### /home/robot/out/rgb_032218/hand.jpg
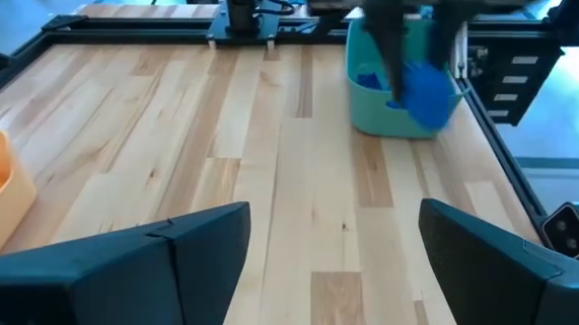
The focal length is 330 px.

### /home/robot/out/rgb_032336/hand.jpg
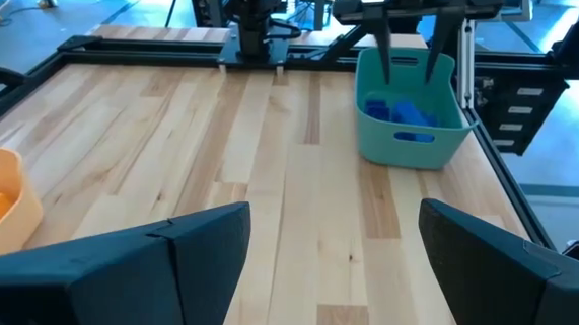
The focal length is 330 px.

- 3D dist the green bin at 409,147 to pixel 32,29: 341.7cm
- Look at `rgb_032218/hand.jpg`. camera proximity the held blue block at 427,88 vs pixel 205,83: the held blue block at 427,88
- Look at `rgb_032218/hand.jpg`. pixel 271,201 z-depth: 36.4cm
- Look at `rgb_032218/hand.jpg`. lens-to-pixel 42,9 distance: 272.3cm
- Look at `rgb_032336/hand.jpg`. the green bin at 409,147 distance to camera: 39.2cm
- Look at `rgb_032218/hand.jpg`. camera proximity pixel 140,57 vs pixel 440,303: pixel 440,303
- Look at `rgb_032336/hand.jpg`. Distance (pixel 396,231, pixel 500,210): 13.3cm
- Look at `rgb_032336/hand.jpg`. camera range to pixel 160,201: 39.4cm
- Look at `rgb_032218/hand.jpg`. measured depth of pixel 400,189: 36.8cm
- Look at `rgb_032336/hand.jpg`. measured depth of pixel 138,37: 70.3cm
